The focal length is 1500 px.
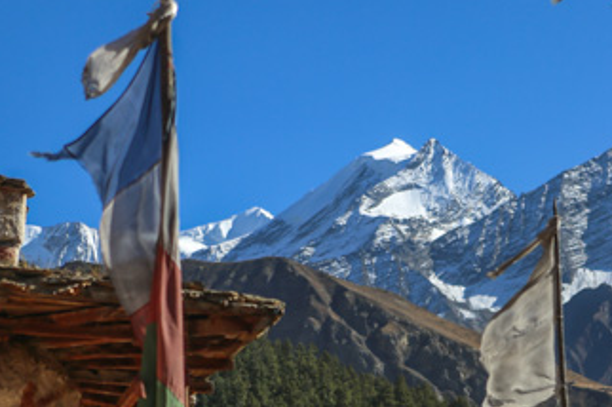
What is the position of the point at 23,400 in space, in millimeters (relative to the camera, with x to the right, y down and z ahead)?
(-3070, 2141, 16369)

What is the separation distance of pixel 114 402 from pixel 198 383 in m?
1.78

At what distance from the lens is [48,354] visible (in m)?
16.8

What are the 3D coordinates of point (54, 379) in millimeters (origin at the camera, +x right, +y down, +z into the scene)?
(-2818, 1969, 16836)

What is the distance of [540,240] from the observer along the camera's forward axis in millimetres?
18693

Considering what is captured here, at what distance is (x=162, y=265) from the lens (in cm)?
1076

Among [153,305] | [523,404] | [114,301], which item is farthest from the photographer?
[523,404]

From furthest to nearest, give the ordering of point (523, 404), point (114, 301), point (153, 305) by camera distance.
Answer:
point (523, 404) > point (114, 301) > point (153, 305)

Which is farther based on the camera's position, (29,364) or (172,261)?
(29,364)

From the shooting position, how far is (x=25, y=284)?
14.3 m

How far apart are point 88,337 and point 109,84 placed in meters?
5.08

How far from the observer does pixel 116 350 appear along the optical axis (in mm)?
17044

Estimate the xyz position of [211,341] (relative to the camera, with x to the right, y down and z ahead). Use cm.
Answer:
(-104, 152, 1651)

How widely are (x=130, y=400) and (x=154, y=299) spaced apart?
24.5 feet

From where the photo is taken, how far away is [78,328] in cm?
1606

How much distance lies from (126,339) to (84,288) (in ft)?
5.67

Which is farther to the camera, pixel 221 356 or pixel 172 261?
pixel 221 356

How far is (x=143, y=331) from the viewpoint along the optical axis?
10673mm

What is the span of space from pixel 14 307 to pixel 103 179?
3916 mm

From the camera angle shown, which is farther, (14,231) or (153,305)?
(14,231)

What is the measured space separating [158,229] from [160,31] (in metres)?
1.64

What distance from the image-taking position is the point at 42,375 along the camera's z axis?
16.7 meters

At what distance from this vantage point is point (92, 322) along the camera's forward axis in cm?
1566
